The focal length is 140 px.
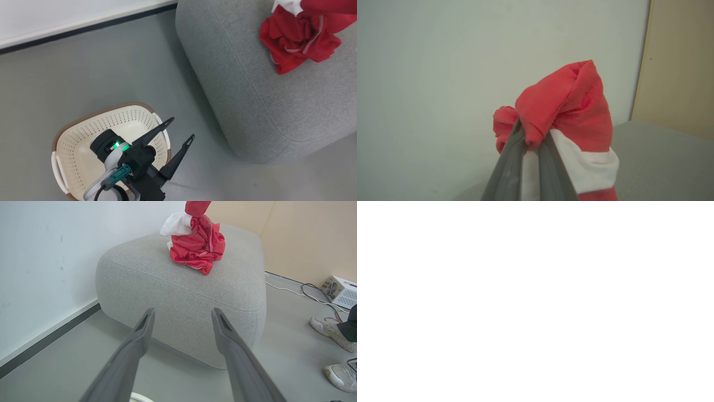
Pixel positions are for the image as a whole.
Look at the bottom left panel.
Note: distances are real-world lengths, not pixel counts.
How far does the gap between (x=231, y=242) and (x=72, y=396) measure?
847 millimetres

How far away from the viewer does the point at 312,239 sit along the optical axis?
1131 millimetres

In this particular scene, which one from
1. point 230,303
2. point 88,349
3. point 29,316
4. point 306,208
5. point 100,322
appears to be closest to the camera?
point 230,303

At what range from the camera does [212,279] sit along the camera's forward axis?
395 mm

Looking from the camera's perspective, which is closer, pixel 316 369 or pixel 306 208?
pixel 316 369

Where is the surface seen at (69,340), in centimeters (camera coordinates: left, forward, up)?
(43.0, 55.3, -15.4)

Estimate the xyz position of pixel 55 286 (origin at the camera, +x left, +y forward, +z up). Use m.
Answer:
(0.424, 0.489, 0.052)

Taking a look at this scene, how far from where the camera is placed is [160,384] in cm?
48.2

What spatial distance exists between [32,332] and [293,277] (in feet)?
6.110

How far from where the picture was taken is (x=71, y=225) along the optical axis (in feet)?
1.530

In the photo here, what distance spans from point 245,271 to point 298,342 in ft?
1.917

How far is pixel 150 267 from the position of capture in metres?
0.418

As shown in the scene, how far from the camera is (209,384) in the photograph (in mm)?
501

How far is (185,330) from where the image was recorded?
41.2 cm

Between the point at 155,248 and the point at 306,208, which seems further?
the point at 306,208

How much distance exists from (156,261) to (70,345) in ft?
1.535

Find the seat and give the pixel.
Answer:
(185, 292)

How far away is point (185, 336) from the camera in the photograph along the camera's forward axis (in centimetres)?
42.1
